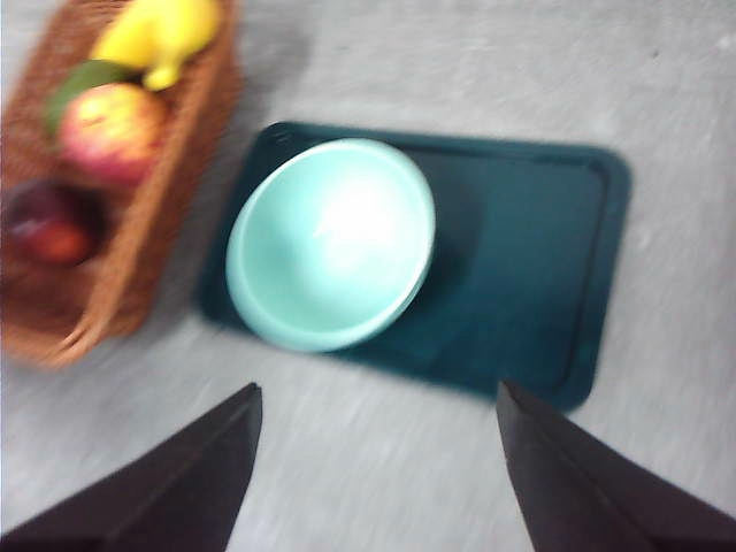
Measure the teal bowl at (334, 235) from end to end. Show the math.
Actual size ≈ 12.3 cm
Opposite edges: (330, 143), (330, 350)
Size in pixels = 350 − 143 = 207 px
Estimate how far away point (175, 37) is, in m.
0.321
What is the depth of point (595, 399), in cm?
27.8
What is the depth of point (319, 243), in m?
0.346
